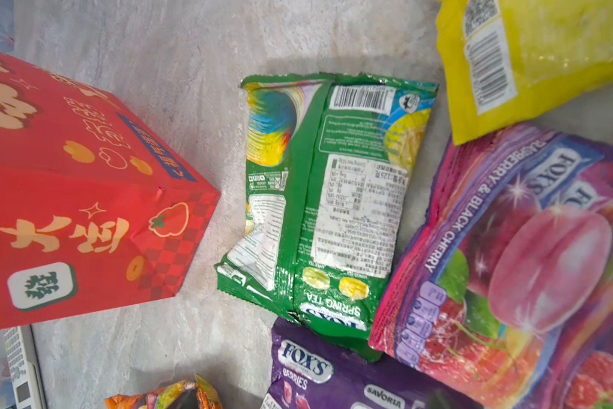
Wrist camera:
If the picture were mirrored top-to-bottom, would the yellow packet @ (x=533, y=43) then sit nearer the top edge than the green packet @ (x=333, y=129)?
no
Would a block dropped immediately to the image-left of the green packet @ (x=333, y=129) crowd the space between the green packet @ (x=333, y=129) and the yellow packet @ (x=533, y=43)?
no
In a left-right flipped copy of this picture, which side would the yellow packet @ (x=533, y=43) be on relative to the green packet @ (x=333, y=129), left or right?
left
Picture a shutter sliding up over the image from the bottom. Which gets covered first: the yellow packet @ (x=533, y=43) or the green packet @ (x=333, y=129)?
the green packet
